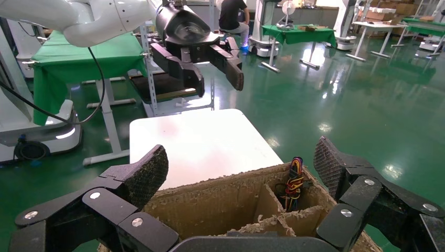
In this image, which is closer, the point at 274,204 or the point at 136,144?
the point at 274,204

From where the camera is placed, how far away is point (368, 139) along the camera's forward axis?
239.7cm

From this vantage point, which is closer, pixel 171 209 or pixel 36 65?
pixel 171 209

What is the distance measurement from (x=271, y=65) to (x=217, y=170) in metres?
3.636

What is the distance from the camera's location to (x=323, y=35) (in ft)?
12.506

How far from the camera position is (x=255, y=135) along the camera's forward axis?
3.643ft

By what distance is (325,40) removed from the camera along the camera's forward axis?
3879 millimetres

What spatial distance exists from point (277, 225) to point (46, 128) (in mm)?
1943

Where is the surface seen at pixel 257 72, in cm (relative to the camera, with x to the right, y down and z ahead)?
(57.4, -96.1, 394.0)

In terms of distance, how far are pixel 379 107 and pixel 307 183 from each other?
322.8cm

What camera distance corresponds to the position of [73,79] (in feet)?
4.481

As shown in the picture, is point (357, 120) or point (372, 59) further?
point (372, 59)

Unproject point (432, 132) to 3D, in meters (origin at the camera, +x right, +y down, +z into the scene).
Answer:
(2.362, 0.051, 2.574)

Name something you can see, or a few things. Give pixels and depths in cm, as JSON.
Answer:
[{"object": "box", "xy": [220, 201], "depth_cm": 50.8}]

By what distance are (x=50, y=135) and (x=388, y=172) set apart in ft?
9.199

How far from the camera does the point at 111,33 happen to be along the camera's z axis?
1.836 feet

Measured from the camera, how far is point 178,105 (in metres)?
1.824

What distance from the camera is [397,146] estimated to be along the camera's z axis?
7.627ft
